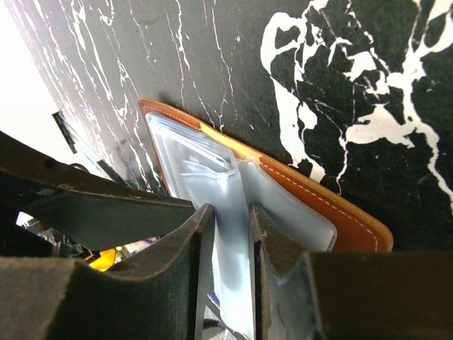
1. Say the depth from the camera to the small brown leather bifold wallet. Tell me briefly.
It's about 14.3 centimeters away.
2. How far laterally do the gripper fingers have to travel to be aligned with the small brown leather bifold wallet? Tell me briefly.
Just about 0.4 centimeters to the left.
